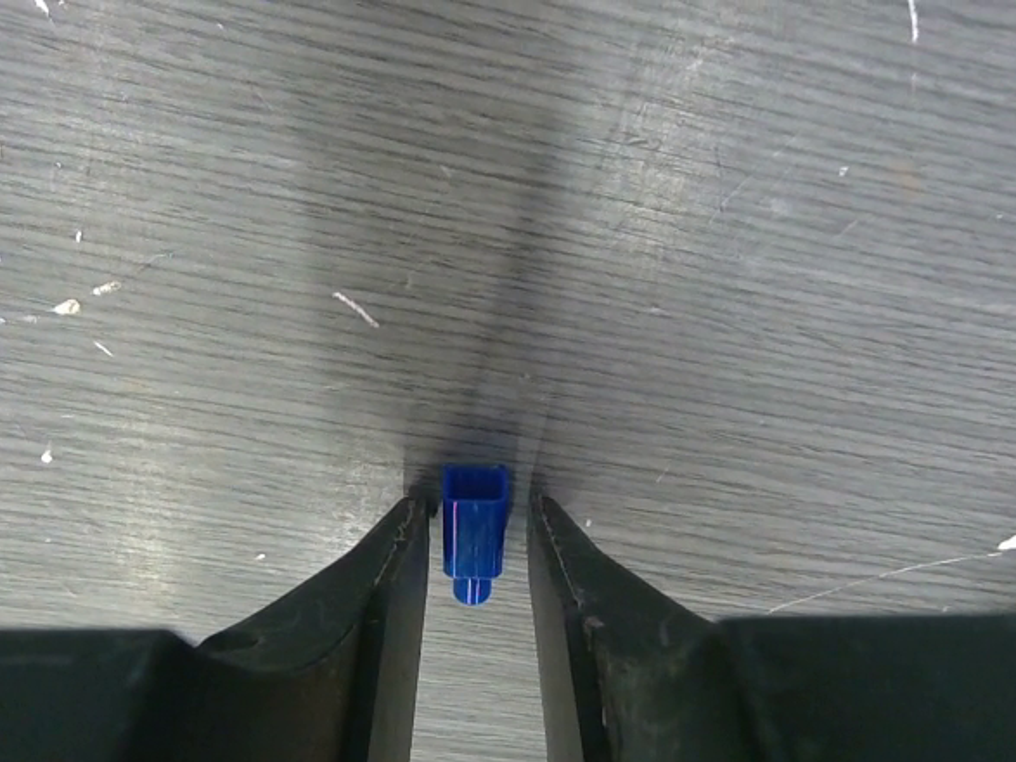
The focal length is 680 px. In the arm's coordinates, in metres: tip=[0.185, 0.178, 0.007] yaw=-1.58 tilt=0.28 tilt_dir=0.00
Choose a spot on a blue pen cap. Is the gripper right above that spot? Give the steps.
Blue pen cap: pixel (478, 489)
Going straight down, the gripper lands at: (472, 504)
Error right in the picture ~ 0.002 m
Error up in the picture ~ 0.008 m
Picture right, in the arm's axes = (cos(yaw), sin(yaw)) = (cos(-1.58), sin(-1.58)) = (-0.009, -1.000)
Picture up, in the arm's axes = (-sin(yaw), cos(yaw)) = (1.000, -0.009)
Move = error right * picture right + error up * picture up = 0.002 * (-0.009, -1.000) + 0.008 * (1.000, -0.009) = (0.008, -0.002) m
New position = tip + move = (0.185, 0.178) + (0.008, -0.002) = (0.193, 0.176) m
Length of the move = sqrt(0.008**2 + (-0.002)**2) = 0.008 m
Lined up (within 0.02 m)? 0.008 < 0.02, so yes
